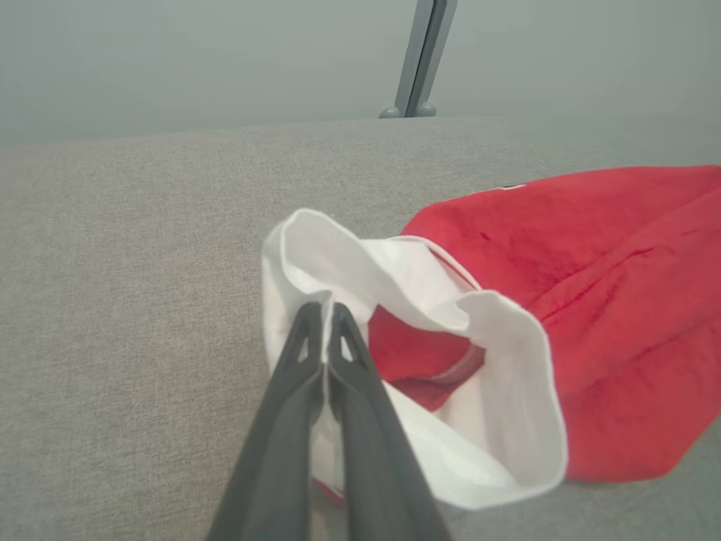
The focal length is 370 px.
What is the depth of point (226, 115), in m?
0.581
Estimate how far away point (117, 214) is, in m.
0.240
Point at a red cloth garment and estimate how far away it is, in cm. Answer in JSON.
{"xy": [633, 252], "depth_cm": 16.4}
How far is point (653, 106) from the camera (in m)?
0.809
